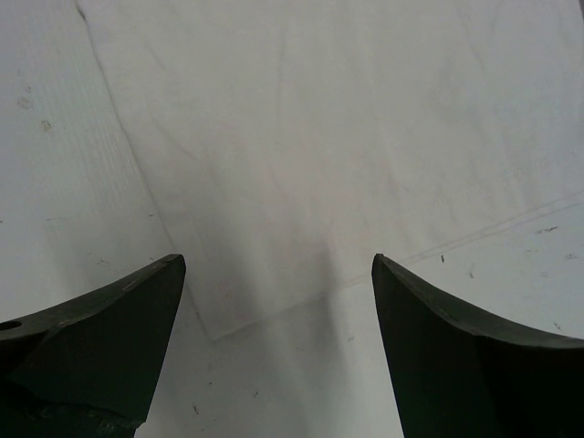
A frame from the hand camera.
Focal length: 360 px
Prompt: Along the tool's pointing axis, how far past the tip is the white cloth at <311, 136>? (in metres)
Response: 0.083 metres

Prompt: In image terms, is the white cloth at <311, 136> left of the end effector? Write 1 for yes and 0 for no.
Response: 0

